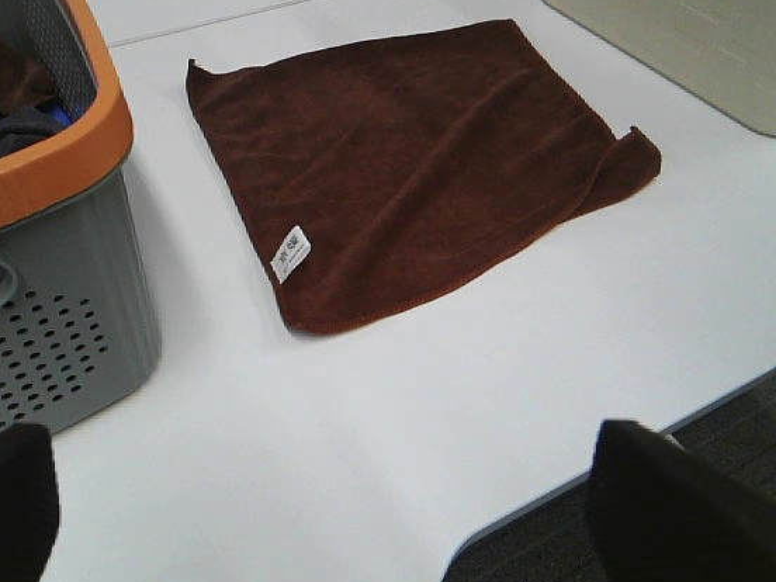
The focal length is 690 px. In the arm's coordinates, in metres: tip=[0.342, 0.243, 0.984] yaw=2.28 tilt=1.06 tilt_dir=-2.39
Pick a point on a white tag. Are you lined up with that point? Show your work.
White tag: pixel (293, 250)
Spot straight below the gripper: below the picture
Error right in the picture ≈ -0.029 m
Error up in the picture ≈ 0.267 m
Picture right, in the arm's axes = (cos(yaw), sin(yaw)) = (cos(2.28), sin(2.28)) = (-0.651, 0.759)
Picture up, in the arm's axes = (-sin(yaw), cos(yaw)) = (-0.759, -0.651)
Move = error right * picture right + error up * picture up = -0.029 * (-0.651, 0.759) + 0.267 * (-0.759, -0.651) = (-0.184, -0.196) m
Goal = tip + move = (0.342, 0.243) + (-0.184, -0.196) = (0.158, 0.047) m
Distance to move = sqrt((-0.184)^2 + (-0.196)^2) = 0.269 m
Lined up (within 0.02 m)? 0.269 >= 0.02, so no
